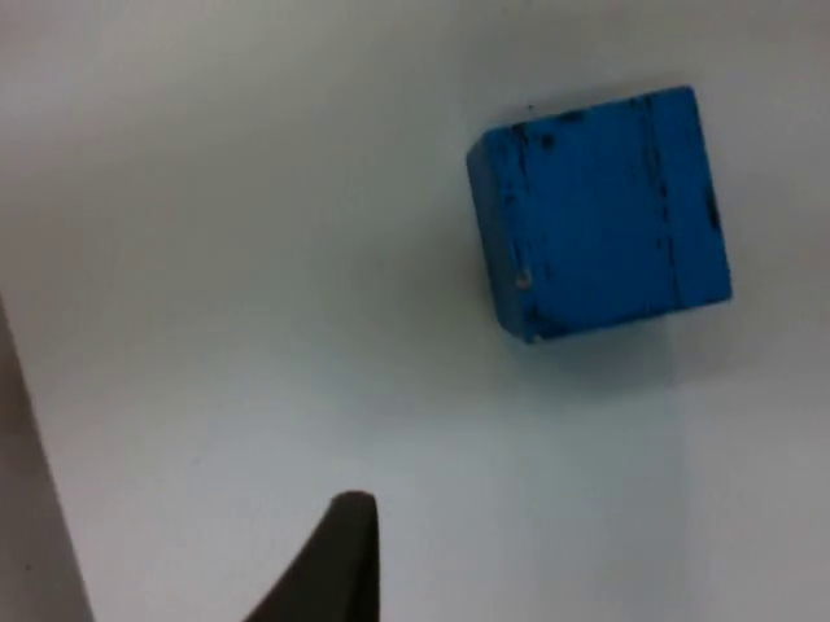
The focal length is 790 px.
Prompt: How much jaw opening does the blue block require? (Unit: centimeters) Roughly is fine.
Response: 6

